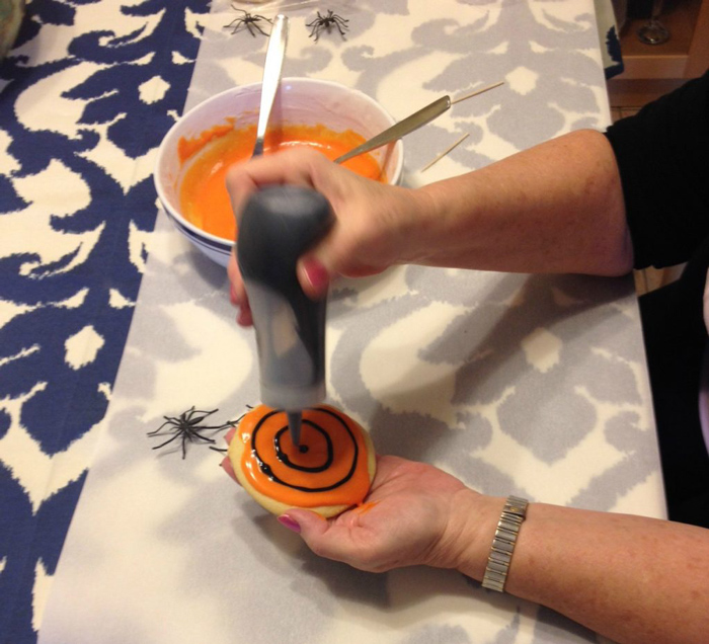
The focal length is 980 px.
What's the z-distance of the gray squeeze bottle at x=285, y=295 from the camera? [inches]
I'd say 19.9 inches.
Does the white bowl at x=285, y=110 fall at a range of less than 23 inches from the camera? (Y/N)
N
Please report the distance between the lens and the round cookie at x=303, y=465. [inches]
23.8 inches.
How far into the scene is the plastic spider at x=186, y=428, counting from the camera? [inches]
It's roughly 25.5 inches from the lens.
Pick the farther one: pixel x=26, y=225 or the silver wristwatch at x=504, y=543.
Pixel x=26, y=225 is the farther one.
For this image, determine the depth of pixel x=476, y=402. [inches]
About 26.1 inches from the camera.
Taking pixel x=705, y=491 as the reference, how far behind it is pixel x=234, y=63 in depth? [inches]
Pixel x=234, y=63 sits 8.3 inches further back.
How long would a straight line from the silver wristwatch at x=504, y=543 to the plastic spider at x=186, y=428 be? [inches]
~8.6 inches
